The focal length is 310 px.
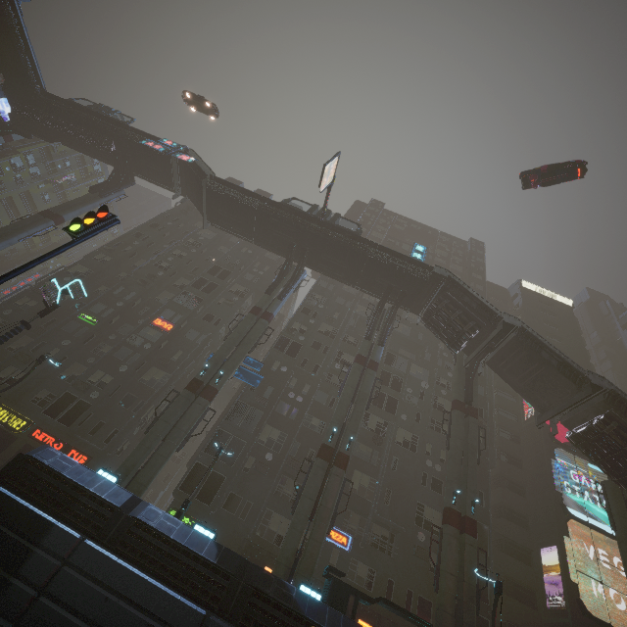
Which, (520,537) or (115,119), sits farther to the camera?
(115,119)

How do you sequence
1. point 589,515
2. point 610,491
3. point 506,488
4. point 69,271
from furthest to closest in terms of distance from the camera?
1. point 69,271
2. point 506,488
3. point 589,515
4. point 610,491

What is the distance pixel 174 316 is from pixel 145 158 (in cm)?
1906

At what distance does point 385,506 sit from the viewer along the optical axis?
2669 cm

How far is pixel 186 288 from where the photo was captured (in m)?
36.6

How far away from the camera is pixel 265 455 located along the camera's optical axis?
89.8 feet

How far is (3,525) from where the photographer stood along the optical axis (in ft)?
42.0

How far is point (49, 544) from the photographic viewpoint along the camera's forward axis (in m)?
12.6

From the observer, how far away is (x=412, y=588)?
23250mm

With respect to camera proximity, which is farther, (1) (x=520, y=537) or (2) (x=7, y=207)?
(2) (x=7, y=207)

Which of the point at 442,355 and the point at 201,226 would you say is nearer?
the point at 442,355

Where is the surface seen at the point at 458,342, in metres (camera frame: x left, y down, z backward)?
(-12.63, 2.53, -27.39)

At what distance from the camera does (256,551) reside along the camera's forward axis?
2252 cm

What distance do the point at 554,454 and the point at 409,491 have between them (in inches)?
672

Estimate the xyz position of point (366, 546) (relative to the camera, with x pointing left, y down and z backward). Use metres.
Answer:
(-4.16, 18.13, -24.42)

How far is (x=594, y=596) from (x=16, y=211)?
3576 inches

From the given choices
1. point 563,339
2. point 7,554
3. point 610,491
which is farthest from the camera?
point 563,339

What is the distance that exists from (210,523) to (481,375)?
105ft

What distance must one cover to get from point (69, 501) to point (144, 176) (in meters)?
36.0

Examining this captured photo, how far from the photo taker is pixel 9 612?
36.6 feet

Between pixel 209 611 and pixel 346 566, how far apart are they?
47.1 feet

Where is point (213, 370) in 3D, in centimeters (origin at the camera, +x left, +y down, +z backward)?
(776, 443, -2423)

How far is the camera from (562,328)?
4853 cm
